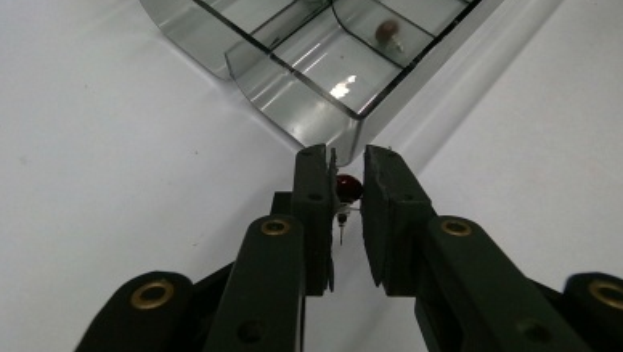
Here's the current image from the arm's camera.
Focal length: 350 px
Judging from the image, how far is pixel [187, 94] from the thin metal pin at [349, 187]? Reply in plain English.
The Euclidean distance from pixel [187, 94] to the thin metal pin at [349, 187] measures 95 mm.

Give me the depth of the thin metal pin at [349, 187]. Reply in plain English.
The thin metal pin at [349, 187] sits 100 mm from the camera.

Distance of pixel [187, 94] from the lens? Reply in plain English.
The photo places pixel [187, 94] at a depth of 156 mm.

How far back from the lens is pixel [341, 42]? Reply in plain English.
Pixel [341, 42] sits 166 mm from the camera.

